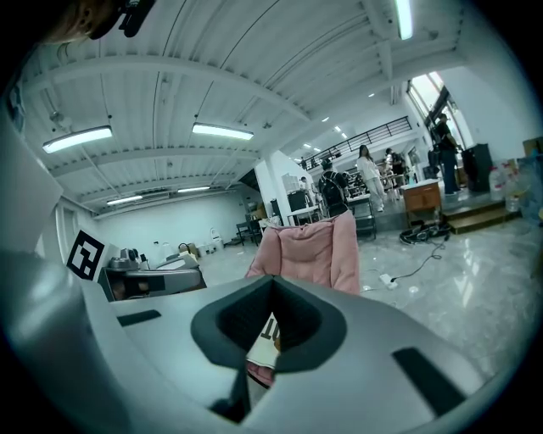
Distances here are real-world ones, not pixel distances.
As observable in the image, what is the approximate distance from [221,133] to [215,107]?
0.46 meters

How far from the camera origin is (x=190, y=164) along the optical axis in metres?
3.10

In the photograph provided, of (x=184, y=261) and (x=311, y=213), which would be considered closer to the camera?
(x=184, y=261)

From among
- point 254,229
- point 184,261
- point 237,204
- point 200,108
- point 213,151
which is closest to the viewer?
point 184,261

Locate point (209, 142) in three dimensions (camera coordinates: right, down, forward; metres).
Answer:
(-1.449, -1.626, 2.511)

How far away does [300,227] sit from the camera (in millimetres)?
823

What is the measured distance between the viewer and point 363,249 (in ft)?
5.66

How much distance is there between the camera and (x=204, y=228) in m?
4.36

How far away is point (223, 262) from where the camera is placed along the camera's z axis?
3146 mm

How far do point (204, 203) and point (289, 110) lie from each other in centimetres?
406.3

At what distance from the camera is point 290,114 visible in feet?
7.55

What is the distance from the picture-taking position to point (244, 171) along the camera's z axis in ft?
14.23

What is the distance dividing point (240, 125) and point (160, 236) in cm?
436.6

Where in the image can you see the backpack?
(333, 190)

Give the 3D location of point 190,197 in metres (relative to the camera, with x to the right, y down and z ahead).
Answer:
(-3.009, -0.601, 4.184)

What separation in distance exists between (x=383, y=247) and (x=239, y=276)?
2393 mm

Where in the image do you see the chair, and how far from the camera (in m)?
(310,247), 0.709 m

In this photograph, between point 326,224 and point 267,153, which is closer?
point 326,224

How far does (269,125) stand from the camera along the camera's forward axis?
2.08 metres
